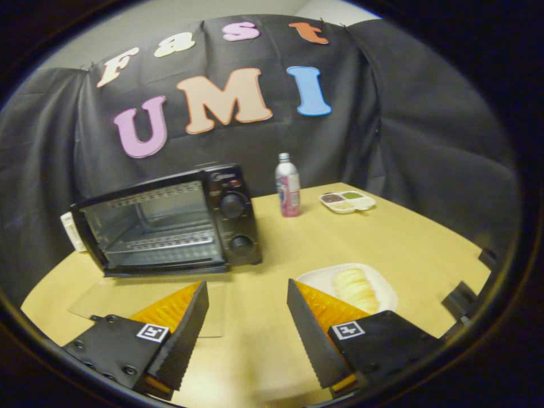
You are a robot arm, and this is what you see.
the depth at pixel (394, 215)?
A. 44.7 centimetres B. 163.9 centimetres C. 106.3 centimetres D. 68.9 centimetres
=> A
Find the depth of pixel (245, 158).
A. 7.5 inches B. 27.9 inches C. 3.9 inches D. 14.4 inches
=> B
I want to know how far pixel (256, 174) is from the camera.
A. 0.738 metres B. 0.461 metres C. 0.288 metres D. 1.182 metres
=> A
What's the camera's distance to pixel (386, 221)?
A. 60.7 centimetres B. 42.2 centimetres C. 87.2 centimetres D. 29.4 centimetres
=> B
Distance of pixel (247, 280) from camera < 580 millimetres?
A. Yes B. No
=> A
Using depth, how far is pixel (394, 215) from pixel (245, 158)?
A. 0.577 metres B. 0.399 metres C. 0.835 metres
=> A
